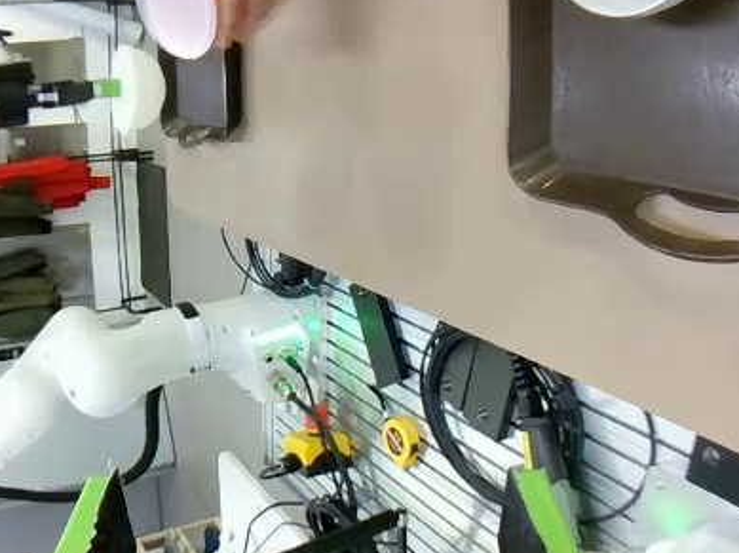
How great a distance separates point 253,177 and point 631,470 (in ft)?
1.84

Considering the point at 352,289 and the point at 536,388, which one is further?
the point at 352,289

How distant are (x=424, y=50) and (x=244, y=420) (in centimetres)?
308.5

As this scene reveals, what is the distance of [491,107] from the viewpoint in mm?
503

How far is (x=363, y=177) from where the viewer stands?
658mm

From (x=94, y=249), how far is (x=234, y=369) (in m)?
3.60

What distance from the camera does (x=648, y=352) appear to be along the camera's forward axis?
41.6 cm

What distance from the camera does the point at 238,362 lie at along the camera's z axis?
1.06 metres

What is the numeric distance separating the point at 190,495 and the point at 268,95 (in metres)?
4.05

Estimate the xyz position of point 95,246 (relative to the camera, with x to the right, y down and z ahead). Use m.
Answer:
(-1.789, -0.207, 4.279)

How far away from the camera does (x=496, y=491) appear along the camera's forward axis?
29.89 inches

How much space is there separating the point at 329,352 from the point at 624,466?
533 millimetres

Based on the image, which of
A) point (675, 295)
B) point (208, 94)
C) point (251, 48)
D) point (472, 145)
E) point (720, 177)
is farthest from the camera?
point (208, 94)

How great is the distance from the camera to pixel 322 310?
3.427 feet

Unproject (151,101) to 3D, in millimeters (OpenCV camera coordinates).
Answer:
(-341, -279, 1029)

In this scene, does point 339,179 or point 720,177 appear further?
point 339,179

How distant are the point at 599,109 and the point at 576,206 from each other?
0.07 meters

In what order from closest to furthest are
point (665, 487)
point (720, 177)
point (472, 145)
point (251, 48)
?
point (720, 177), point (472, 145), point (665, 487), point (251, 48)

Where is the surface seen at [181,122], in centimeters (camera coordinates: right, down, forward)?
(-29.3, -24.4, 104.0)

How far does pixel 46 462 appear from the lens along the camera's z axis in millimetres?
4195

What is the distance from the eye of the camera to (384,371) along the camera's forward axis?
910 mm

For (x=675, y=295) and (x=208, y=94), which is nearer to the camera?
(x=675, y=295)

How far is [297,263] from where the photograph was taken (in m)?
1.07
